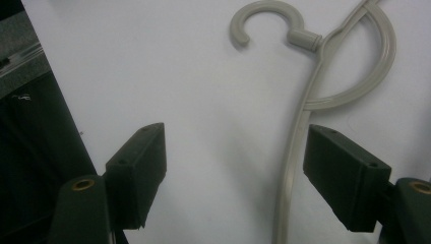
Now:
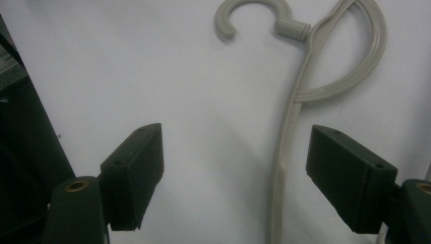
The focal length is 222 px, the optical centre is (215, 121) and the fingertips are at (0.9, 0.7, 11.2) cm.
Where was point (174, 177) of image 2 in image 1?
[179, 176]
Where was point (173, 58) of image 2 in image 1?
[188, 62]
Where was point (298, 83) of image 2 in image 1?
[308, 92]
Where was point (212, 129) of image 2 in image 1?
[223, 131]
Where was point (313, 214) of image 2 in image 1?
[318, 216]
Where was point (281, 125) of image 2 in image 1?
[290, 130]
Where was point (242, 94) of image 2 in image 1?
[253, 99]
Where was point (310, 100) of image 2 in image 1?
[319, 108]
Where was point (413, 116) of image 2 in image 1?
[418, 127]
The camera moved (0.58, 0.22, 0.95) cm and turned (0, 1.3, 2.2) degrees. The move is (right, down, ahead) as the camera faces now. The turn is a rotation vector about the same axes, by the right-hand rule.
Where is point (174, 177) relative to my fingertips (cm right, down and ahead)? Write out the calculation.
In image 1: (179, 176)
Lens distortion: small
With the camera's turn undone = (179, 176) rotated by (0, -1.3, -2.2) degrees = (176, 178)
Parallax in x = 176 - 174 = 2 px, too small to triangulate
Depth by eye ~ 15.2 cm
Right of the camera = (x - centre x) * depth / focal length = (174 - 215) * 15.2 / 222 = -2.8 cm
Down from the camera = (y - centre y) * depth / focal length = (177 - 121) * 15.2 / 222 = 3.8 cm
Offset = (right, down, depth) - fingertips = (-2.8, 3.8, 15.2) - (0.9, 0.7, 11.2) = (-3.7, 3.1, 4.0) cm
Between the fingers? no
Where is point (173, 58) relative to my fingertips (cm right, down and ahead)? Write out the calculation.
In image 1: (188, 62)
Lens distortion: small
With the camera's turn undone = (188, 62) rotated by (0, -1.3, -2.2) degrees = (181, 63)
Parallax in x = 181 - 173 = 8 px, too small to triangulate
Depth by eye ~ 18.9 cm
Right of the camera = (x - centre x) * depth / focal length = (173 - 215) * 18.9 / 222 = -3.6 cm
Down from the camera = (y - centre y) * depth / focal length = (58 - 121) * 18.9 / 222 = -5.4 cm
Offset = (right, down, depth) - fingertips = (-3.6, -5.4, 18.9) - (0.9, 0.7, 11.2) = (-4.5, -6.1, 7.7) cm
Between the fingers? no
